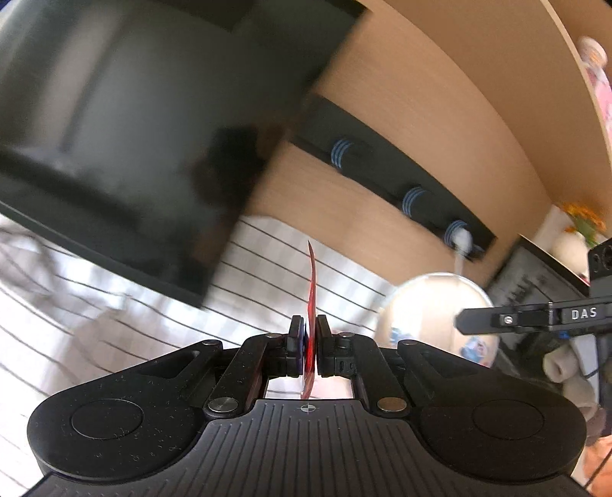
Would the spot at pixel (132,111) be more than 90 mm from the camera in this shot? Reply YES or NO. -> YES.
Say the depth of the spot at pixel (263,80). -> 248 mm.
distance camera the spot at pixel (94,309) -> 283 mm.
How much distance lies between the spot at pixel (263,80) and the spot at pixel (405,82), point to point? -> 281 mm.
